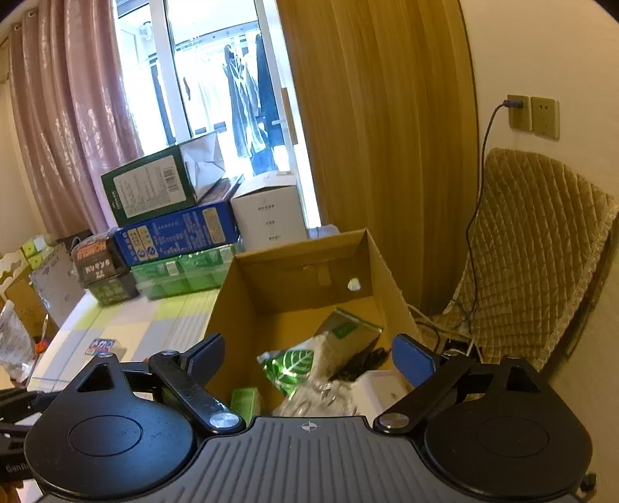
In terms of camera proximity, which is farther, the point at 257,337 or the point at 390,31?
the point at 390,31

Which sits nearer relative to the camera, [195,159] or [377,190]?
[195,159]

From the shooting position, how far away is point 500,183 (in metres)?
0.558

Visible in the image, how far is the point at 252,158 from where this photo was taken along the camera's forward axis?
202.6cm

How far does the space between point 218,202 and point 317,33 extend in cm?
46.0

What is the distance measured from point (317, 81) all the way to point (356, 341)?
1.849ft

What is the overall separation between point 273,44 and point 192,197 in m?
1.065

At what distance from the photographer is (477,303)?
0.722m

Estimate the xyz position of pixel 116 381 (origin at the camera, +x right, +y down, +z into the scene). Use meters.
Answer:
(-0.053, 0.031, 0.062)

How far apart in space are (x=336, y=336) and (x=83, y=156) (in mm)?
1764

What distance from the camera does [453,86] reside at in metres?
0.587

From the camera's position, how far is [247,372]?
0.375 m

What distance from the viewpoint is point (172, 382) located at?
0.227 ft

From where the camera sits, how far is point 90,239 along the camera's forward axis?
0.565 m

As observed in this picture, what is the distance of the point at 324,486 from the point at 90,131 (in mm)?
1851

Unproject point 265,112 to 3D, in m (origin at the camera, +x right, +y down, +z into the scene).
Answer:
(-0.328, -1.137, 1.898)

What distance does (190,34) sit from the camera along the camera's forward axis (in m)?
1.556

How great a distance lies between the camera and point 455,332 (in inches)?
28.99

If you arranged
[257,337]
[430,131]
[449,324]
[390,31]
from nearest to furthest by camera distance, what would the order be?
[257,337] < [390,31] < [430,131] < [449,324]

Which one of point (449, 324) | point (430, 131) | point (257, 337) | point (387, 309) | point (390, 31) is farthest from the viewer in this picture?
point (449, 324)

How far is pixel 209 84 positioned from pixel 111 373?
2221 millimetres

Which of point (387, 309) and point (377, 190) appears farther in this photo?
point (377, 190)

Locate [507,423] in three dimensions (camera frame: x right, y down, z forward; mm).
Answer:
(45, 35, 47)
